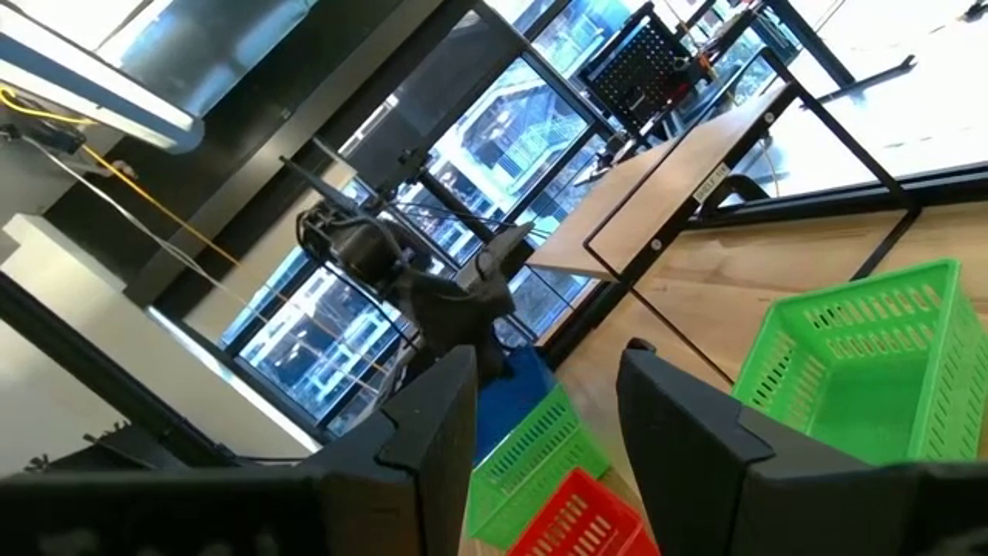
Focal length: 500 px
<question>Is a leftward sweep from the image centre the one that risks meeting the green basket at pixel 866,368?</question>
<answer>no</answer>
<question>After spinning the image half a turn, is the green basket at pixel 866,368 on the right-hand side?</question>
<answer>no</answer>
